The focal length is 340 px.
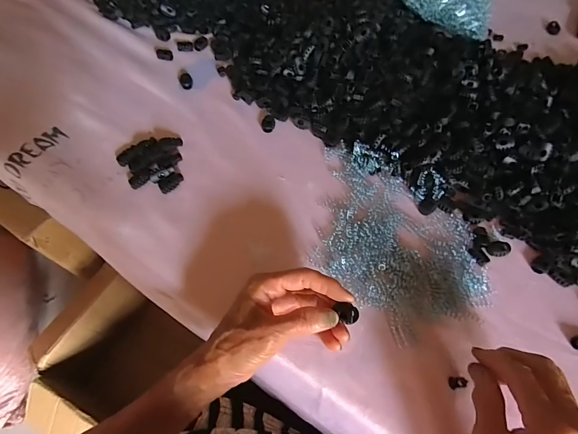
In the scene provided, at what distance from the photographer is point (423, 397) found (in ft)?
1.00

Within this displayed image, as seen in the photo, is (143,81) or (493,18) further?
(493,18)

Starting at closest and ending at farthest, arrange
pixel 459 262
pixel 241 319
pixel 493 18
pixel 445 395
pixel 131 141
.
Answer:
pixel 241 319 < pixel 445 395 < pixel 459 262 < pixel 131 141 < pixel 493 18

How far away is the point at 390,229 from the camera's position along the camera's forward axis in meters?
0.37

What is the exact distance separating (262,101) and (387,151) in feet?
0.57

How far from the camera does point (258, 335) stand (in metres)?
0.26

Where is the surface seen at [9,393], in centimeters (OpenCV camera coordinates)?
(-57.8, 36.4, 71.0)

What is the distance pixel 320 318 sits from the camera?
278 mm

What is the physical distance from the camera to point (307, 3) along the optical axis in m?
0.47

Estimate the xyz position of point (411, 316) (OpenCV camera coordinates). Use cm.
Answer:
(12.0, 9.7, 33.5)

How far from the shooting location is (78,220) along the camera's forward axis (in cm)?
38.4

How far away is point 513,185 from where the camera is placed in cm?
38.7

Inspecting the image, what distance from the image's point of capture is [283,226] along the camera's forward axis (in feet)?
1.24

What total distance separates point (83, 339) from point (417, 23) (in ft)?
2.69

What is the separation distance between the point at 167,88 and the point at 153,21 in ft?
0.47

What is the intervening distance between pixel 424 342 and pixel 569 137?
0.984 ft

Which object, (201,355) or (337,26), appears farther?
(337,26)

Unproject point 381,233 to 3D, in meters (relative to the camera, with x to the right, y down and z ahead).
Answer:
(0.099, 0.017, 0.370)

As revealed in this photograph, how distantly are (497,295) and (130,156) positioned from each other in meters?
0.43

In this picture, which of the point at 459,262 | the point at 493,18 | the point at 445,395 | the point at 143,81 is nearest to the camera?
the point at 445,395

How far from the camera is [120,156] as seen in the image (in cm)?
40.6

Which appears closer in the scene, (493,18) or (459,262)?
(459,262)

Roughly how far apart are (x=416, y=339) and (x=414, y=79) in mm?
319
